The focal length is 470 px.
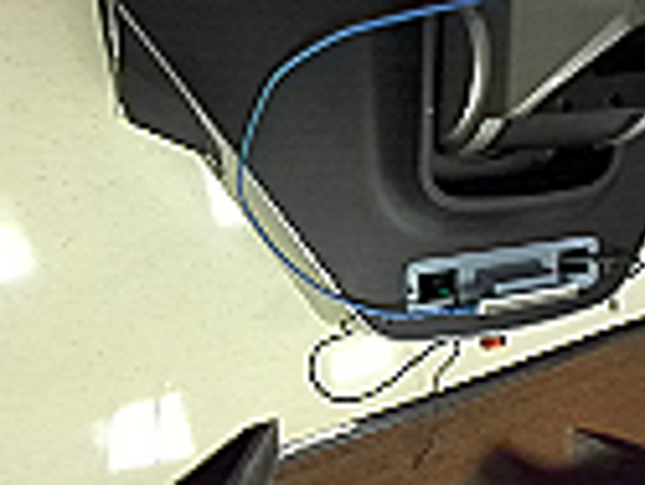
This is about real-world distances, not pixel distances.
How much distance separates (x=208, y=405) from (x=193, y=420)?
0.04m

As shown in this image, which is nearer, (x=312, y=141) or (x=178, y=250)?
(x=312, y=141)

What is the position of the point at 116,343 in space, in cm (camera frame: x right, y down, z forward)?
(-32.2, 15.8, 75.0)

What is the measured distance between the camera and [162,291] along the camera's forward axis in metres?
0.75

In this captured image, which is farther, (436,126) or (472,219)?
(472,219)

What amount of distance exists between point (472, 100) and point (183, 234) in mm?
517

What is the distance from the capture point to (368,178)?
40.8cm

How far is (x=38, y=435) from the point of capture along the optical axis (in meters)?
0.75

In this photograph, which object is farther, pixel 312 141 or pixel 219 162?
pixel 219 162

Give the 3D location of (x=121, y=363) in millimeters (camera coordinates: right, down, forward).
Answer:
(-318, 193, 759)

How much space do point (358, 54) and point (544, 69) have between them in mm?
151

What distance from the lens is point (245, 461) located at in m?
0.11

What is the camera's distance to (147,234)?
71.8cm

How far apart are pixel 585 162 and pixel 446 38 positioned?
224mm

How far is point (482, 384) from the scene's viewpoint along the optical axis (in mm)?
1058

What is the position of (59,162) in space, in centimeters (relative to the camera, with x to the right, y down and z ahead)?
(-36.1, -11.0, 66.3)

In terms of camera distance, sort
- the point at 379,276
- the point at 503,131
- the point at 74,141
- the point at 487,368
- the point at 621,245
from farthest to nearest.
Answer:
the point at 487,368 → the point at 74,141 → the point at 621,245 → the point at 379,276 → the point at 503,131

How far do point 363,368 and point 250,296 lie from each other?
10.27 inches

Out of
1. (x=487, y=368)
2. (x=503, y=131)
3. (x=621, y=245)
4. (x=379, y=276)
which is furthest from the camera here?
(x=487, y=368)

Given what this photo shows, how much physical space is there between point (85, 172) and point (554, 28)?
618 mm

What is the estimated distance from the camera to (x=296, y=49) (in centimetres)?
37.4

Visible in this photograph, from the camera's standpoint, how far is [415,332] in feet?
1.48

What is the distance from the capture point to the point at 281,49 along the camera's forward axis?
37.3cm
